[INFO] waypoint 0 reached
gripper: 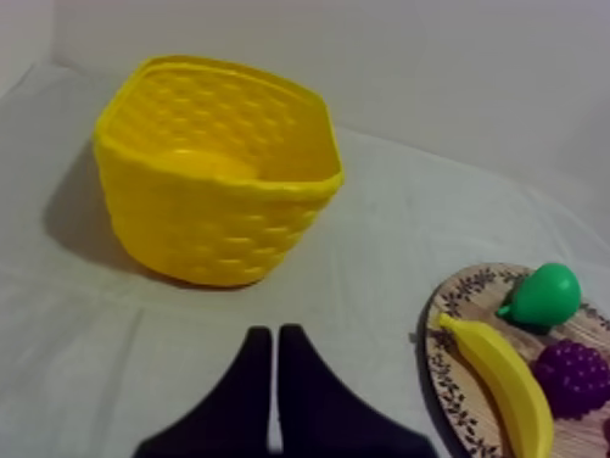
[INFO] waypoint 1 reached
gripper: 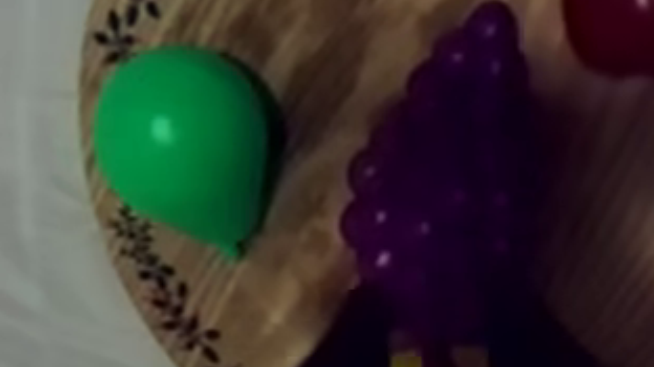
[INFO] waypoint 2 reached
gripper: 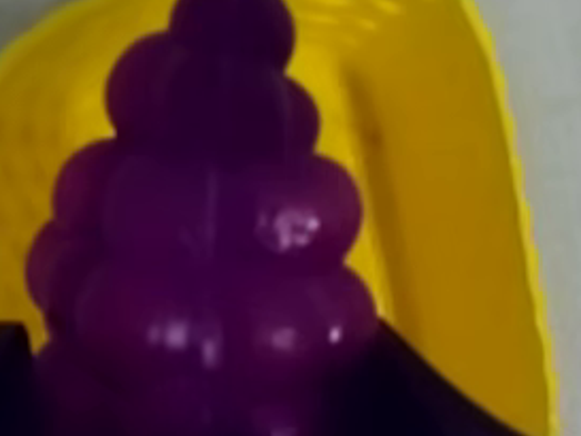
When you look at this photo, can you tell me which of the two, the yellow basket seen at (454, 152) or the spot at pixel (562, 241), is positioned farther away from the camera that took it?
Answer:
The spot at pixel (562, 241)
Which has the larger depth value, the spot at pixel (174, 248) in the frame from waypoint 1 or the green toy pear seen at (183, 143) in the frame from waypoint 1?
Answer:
The spot at pixel (174, 248) in the frame from waypoint 1
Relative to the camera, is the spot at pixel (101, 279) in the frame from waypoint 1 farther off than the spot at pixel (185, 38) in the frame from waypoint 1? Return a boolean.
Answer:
True
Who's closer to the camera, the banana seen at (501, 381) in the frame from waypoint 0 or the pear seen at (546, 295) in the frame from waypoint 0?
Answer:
The banana
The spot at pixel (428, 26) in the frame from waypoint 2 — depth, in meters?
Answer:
0.296 m
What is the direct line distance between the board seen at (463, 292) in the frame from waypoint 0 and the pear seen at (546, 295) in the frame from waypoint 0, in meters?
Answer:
0.089 m
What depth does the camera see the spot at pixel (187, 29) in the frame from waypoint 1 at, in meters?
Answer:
0.333 m
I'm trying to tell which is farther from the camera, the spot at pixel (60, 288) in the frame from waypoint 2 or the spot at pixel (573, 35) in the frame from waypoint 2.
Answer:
The spot at pixel (573, 35) in the frame from waypoint 2
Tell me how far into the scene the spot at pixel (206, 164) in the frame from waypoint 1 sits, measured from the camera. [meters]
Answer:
0.288 m
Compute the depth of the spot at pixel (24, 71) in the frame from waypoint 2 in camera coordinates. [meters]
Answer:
0.281 m
